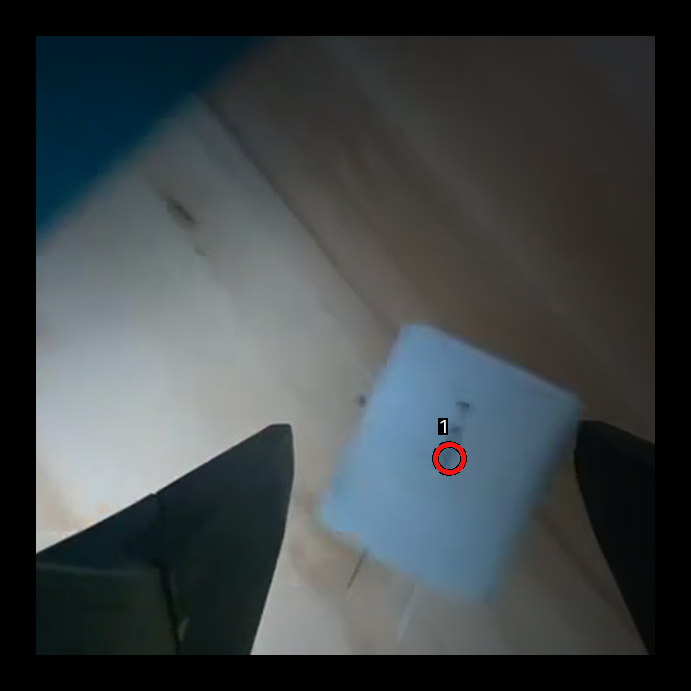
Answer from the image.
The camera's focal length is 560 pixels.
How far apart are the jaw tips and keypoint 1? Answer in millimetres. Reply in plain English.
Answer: Estimated at 15 mm.
